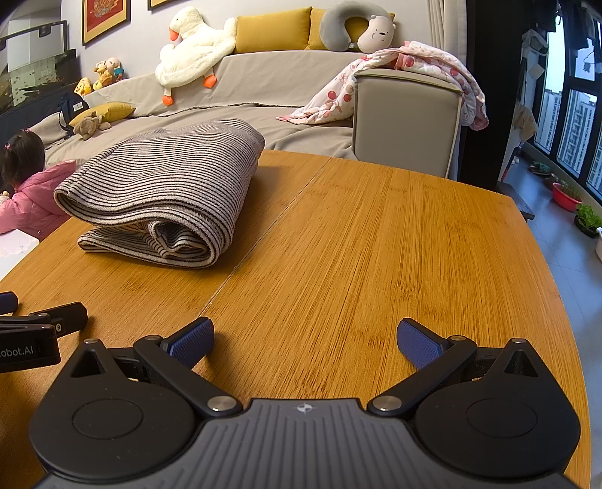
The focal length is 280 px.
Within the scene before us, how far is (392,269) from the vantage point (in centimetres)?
19.9

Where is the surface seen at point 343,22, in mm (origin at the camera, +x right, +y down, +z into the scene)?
(166, -1014, 895)

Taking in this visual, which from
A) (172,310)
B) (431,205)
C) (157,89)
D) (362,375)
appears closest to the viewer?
(362,375)

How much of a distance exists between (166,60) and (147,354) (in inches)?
67.44

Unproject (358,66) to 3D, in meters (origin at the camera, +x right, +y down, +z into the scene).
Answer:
(0.151, -0.531, 0.647)

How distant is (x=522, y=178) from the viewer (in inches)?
75.94

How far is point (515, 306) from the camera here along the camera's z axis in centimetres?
16.5

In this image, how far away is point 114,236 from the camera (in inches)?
7.98

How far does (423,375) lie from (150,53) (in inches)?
84.64

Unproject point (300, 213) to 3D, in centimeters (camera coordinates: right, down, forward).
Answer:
(-0.5, -3.8, 25.8)

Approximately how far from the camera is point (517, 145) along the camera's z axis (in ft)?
3.557

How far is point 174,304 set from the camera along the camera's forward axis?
17.0 centimetres

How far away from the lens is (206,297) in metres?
0.176

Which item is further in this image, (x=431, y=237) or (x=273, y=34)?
(x=273, y=34)

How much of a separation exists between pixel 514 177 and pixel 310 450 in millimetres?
2734

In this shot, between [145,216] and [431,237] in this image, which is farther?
[431,237]

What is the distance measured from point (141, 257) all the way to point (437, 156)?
60.9 centimetres

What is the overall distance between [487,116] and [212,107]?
3.999 ft

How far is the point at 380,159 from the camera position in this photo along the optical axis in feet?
2.007

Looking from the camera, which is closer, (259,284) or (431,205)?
(259,284)

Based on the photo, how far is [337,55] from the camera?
3.182ft

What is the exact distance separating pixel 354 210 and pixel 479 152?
103.3 centimetres

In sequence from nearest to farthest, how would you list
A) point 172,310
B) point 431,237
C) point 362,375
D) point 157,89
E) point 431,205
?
point 362,375 → point 172,310 → point 431,237 → point 431,205 → point 157,89
